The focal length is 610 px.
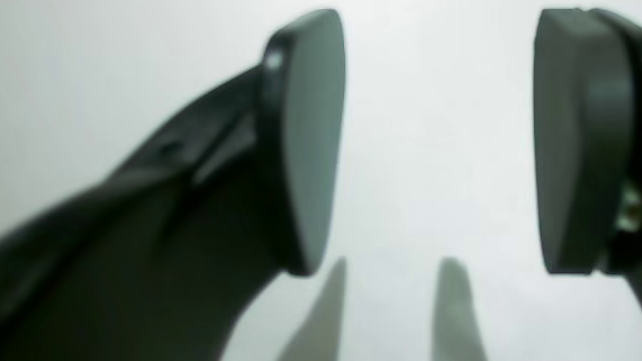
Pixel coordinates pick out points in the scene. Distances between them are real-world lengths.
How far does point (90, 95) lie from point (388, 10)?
0.139 metres

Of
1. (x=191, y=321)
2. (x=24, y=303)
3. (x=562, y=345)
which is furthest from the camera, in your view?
(x=562, y=345)

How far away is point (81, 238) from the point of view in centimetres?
6.8

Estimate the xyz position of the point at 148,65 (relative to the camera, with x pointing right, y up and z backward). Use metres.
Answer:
(-0.076, 0.054, -0.299)

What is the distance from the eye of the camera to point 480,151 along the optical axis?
251 mm

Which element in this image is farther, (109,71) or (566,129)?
(109,71)

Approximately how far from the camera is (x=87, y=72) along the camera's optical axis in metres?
0.306

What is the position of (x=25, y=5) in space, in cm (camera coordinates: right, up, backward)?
(-13.9, 8.6, -32.4)

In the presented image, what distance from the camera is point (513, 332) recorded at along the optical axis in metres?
0.231

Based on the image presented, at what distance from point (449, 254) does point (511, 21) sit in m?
0.108

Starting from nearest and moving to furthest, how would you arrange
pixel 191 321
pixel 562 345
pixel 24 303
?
1. pixel 24 303
2. pixel 191 321
3. pixel 562 345

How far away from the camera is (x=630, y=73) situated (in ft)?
0.249

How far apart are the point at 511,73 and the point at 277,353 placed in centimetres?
14.8

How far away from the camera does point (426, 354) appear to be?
23.8 centimetres

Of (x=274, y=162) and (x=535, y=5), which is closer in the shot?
(x=274, y=162)

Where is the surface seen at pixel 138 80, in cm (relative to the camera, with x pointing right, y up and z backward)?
(-8.0, 4.7, -29.8)

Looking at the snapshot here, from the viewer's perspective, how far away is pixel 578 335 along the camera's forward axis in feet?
0.738

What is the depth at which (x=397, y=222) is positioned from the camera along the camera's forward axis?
0.253 metres

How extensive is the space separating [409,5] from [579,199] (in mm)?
211

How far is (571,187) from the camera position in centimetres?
8.4

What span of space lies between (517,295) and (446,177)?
5.5cm

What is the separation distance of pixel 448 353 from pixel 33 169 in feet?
0.639
